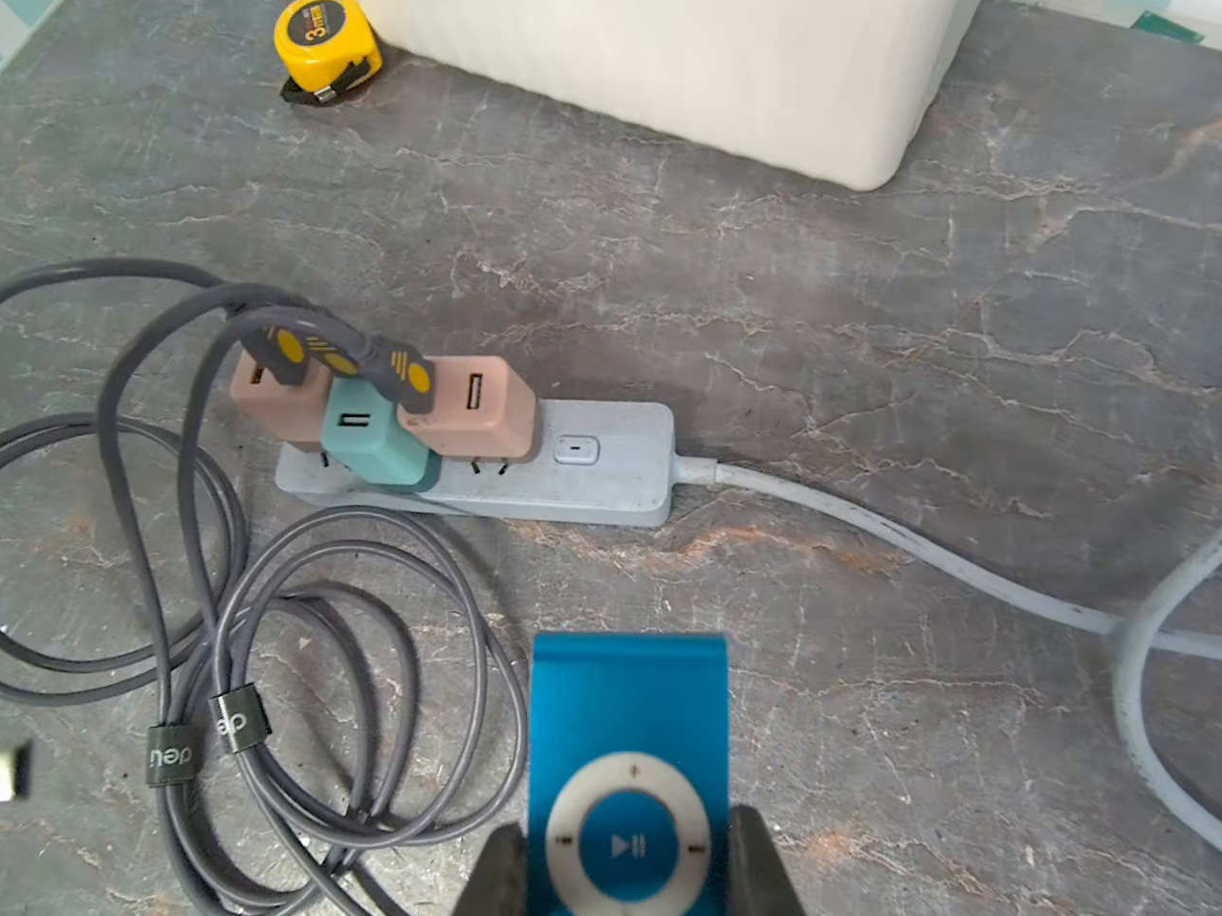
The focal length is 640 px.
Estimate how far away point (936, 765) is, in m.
0.231
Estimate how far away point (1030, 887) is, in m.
0.216
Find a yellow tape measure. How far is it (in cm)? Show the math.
Position in the image: (328, 48)
Edges: (285, 63), (369, 25)
Size in the image = sqrt((369 - 285)^2 + (63 - 25)^2) = 92 px
Physical size: about 5.1 cm
Distance = focal length * physical size / size in the image = 640 * 5.1 / 92 = 35.5 cm
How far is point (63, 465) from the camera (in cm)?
34.2
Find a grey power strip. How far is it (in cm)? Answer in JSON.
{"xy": [596, 474], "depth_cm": 25.6}
